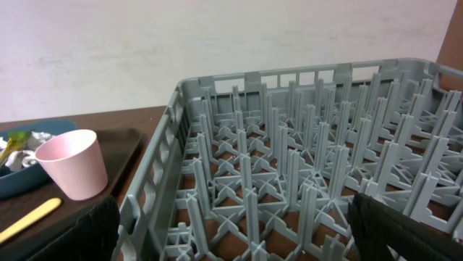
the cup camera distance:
0.31 m
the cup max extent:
0.10 m
